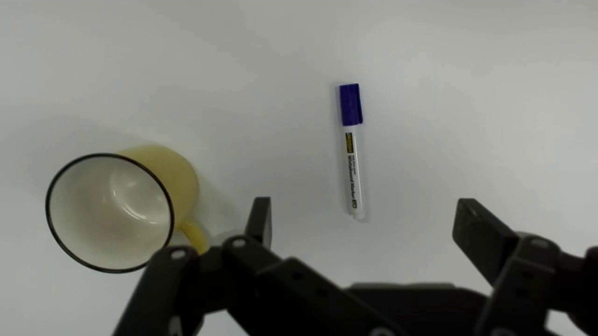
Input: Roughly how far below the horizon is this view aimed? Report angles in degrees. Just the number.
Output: 76
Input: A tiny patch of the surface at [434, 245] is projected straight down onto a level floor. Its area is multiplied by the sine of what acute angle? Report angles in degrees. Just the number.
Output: 90
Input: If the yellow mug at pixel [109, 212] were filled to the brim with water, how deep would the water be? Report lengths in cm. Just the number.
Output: 8.2
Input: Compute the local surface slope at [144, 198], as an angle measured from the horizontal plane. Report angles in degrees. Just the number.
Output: 2
